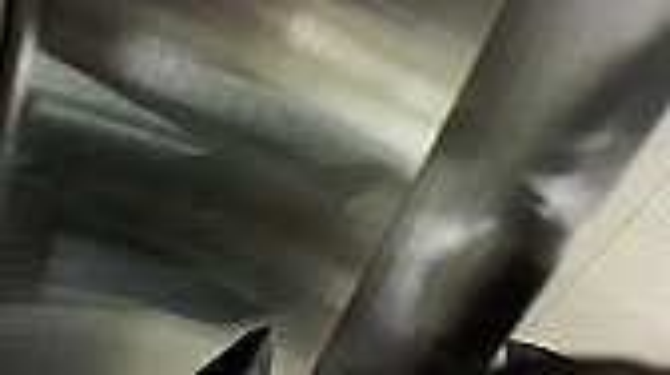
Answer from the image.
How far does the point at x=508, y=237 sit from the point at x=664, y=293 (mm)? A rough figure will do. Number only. 726
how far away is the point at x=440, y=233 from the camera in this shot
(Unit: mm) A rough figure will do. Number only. 127
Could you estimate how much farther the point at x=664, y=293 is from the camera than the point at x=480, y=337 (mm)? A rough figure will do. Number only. 489
